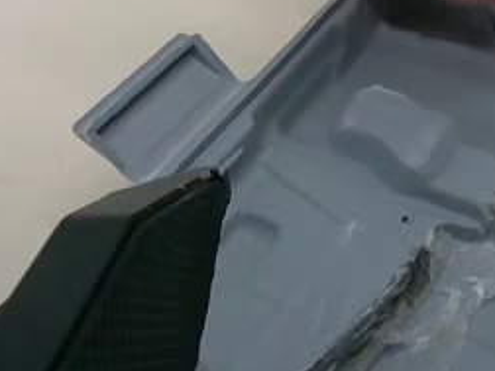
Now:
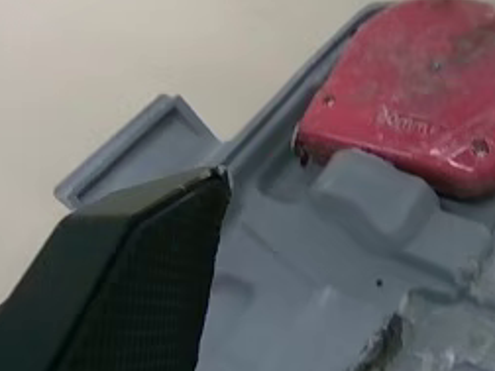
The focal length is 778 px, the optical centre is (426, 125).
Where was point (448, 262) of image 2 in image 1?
[475, 196]
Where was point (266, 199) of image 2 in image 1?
[286, 140]
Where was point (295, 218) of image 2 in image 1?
[315, 160]
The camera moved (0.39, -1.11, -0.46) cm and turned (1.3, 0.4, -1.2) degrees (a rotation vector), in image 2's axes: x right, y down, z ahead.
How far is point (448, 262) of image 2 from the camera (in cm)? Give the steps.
Same point in image 1: (475, 196)
Lens distortion: small
Without the rotation = (475, 196) rotated by (-1.3, -0.4, 1.2) degrees = (468, 215)
Parallax in y = 215 - 262 = -47 px
Pixels from centre = 215 - 125 = 90 px
Depth = (focal length * move down - pixels from centre * move ahead) / parallax = (778 * (-1.11) - 90 * (-0.46)) / (-47) = (-863.58 - (-41.4)) / (-47) = -822.18 / (-47) = 17.5 cm
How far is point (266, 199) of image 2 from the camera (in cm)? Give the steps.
Same point in image 1: (286, 140)
Lens distortion: small
Without the rotation = (286, 140) rotated by (-1.3, -0.4, 1.2) degrees = (280, 155)
Parallax in y = 155 - 199 = -44 px
Pixels from centre = 155 - 125 = 30 px
Depth = (focal length * move down - pixels from centre * move ahead) / parallax = (778 * (-1.11) - 30 * (-0.46)) / (-44) = (-863.58 - (-13.8)) / (-44) = -849.78 / (-44) = 19.3 cm
